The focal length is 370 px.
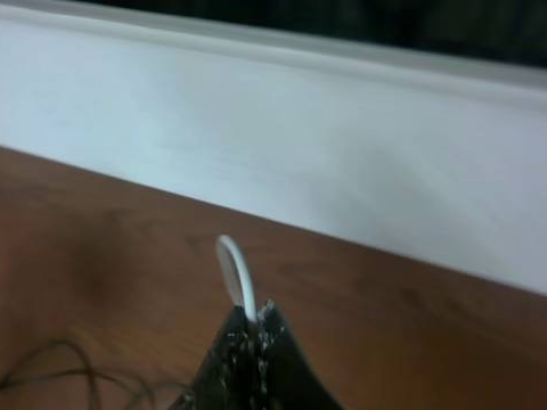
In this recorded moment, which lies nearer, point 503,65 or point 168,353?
point 503,65

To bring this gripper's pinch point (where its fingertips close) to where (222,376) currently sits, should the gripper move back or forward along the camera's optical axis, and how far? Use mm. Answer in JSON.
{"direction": "back", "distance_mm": 31}

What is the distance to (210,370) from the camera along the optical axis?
0.066 m

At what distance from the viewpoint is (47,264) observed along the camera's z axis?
69.4 cm

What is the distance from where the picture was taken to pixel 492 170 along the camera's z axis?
21.95 inches

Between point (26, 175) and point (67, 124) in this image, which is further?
point (26, 175)

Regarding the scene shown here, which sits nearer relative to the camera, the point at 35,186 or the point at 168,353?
the point at 168,353

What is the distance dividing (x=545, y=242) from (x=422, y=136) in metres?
0.285

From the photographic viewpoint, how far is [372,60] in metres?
0.502

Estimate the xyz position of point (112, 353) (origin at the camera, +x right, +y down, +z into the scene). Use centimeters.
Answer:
(-26.8, 24.8, 59.5)

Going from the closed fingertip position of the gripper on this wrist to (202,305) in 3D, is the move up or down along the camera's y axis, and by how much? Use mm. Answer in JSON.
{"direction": "down", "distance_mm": 147}

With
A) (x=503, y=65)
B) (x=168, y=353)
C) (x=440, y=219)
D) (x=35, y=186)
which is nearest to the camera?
(x=503, y=65)

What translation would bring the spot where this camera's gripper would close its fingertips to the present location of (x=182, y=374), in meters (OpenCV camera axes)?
(-0.138, 0.237, 0.488)

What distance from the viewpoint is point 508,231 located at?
2.072ft

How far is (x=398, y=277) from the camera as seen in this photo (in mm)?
715

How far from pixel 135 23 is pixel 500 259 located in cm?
73.3

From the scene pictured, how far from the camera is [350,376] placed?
0.597 metres

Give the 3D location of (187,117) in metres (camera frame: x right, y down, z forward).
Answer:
(-0.153, -0.155, 0.647)

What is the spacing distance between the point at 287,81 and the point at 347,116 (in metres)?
0.102

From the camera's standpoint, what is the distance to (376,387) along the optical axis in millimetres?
588

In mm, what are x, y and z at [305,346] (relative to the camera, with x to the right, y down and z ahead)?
(53, 237, 623)

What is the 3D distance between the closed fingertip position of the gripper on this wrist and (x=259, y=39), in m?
0.516

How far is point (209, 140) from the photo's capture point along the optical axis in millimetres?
672

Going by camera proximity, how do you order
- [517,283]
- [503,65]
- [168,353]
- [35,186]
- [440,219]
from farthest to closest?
[35,186] > [517,283] > [440,219] > [168,353] > [503,65]

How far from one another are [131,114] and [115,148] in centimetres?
12.3

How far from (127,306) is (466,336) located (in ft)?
1.939

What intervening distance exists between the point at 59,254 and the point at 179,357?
1.086 ft
